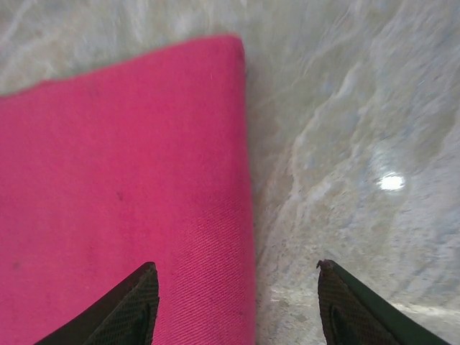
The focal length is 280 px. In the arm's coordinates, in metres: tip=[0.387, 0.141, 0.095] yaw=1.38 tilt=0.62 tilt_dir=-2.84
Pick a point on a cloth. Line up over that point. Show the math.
Cloth: at (125, 169)
Going straight down, the gripper lands at: (282, 239)
Gap right in the image ≈ -0.105 m
Gap up in the image ≈ 0.047 m
Image right, in the arm's axes = (cos(yaw), sin(yaw)) = (cos(1.38), sin(1.38)) = (0.190, 0.982)
Image up, in the arm's axes = (-sin(yaw), cos(yaw)) = (-0.982, 0.190)
Move = gap right × image right + gap up × image up = -0.105 × (0.190, 0.982) + 0.047 × (-0.982, 0.190) = (-0.066, -0.094) m
Target = tip + move = (0.387, 0.141) + (-0.066, -0.094) = (0.321, 0.047) m
Distance to move = √((-0.066)² + (-0.094)²) = 0.115 m
Lined up before the move (within 0.02 m)? 0.115 ≥ 0.02, so no
